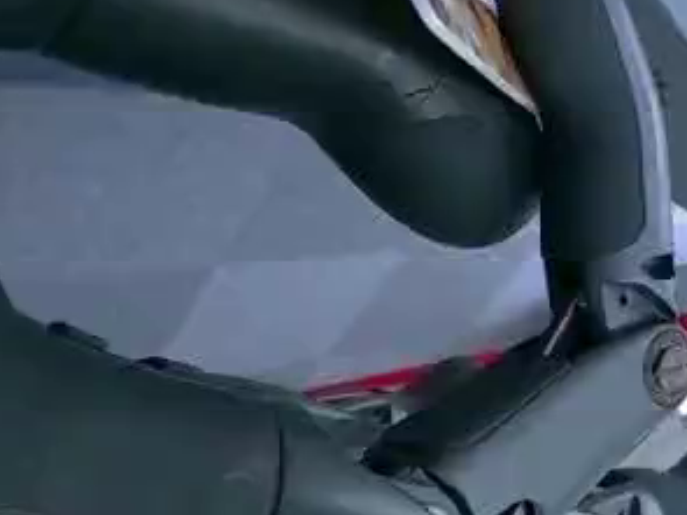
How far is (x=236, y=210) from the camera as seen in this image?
211.5 centimetres

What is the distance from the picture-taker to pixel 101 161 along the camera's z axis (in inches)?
72.06

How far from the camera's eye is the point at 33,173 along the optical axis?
1800 millimetres

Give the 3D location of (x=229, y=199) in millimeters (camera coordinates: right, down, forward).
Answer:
(-209, -116, 2074)

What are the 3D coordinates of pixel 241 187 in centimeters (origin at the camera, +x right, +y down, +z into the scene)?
(-18.6, -13.8, 205.6)

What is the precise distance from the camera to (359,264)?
2.504 m

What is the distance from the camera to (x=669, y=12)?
120.6 cm

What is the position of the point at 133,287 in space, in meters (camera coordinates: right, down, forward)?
(-0.403, 0.057, 2.207)

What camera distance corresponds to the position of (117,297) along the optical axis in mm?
2222

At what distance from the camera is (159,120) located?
5.906ft

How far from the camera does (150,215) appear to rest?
2.022 metres

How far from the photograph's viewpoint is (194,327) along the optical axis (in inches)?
96.45
